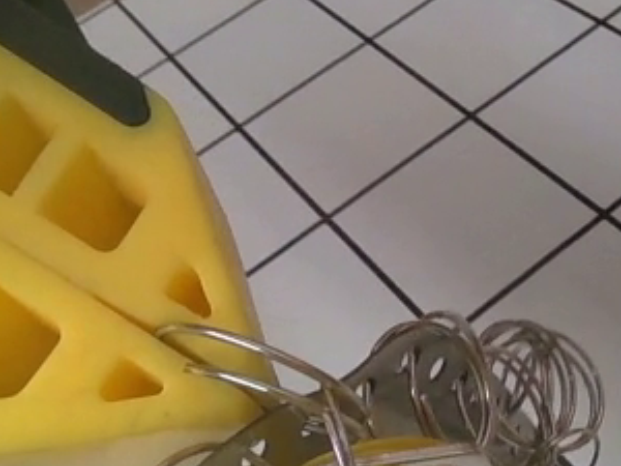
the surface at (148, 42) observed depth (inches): 22.9
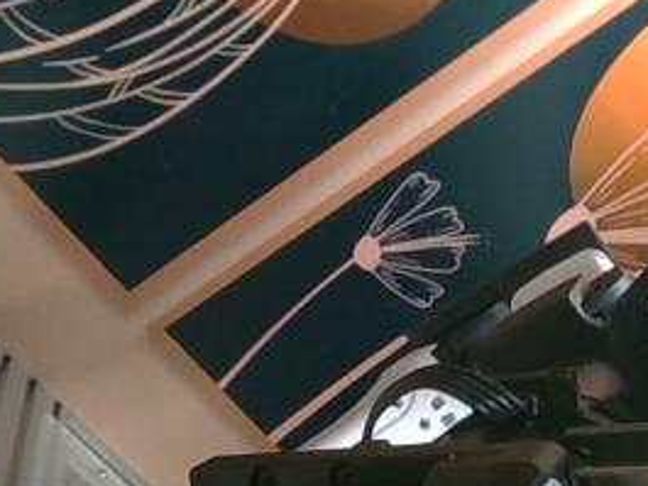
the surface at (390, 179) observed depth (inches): 28.9
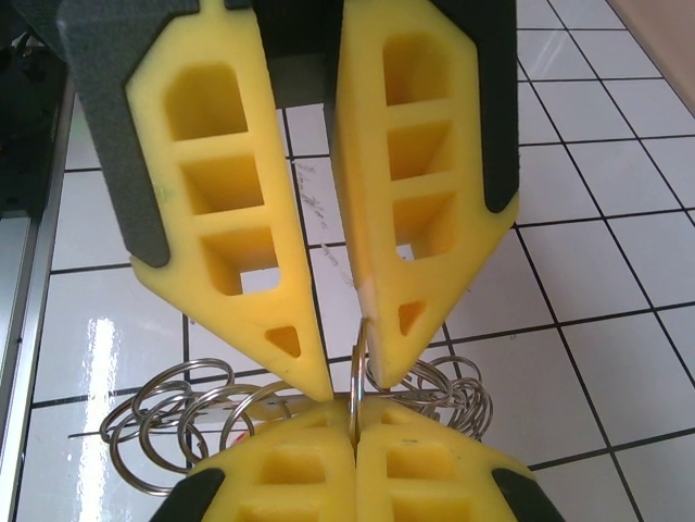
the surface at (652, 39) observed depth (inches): 23.8
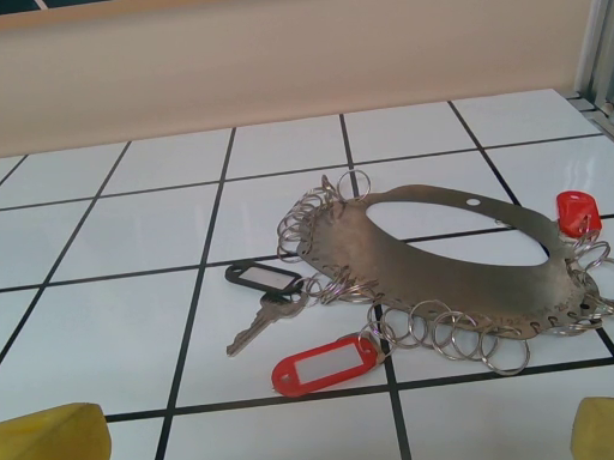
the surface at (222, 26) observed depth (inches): 17.3
